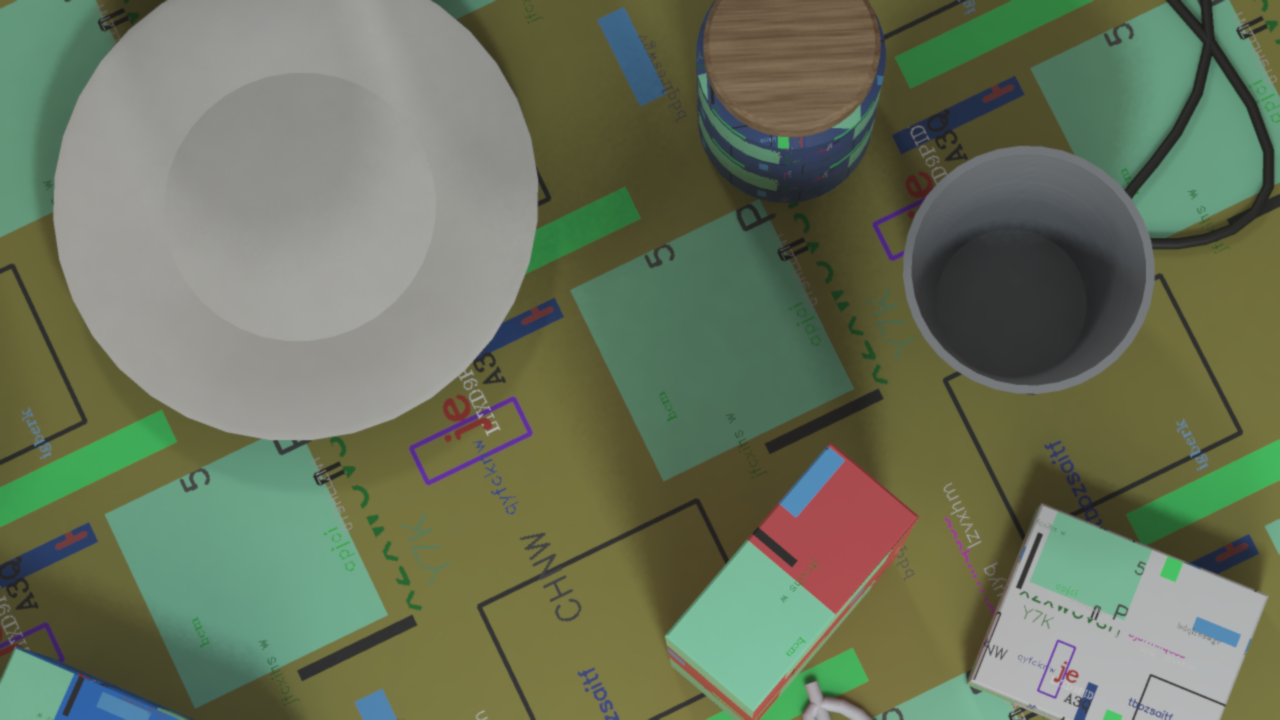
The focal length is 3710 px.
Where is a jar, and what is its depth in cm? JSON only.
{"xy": [788, 93], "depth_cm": 128.3}
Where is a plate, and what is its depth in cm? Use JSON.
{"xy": [295, 209], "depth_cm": 141.2}
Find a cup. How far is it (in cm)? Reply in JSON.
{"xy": [1028, 269], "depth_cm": 140.3}
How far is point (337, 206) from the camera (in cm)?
141.2
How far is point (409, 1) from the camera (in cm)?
140.7
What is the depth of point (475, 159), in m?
1.406
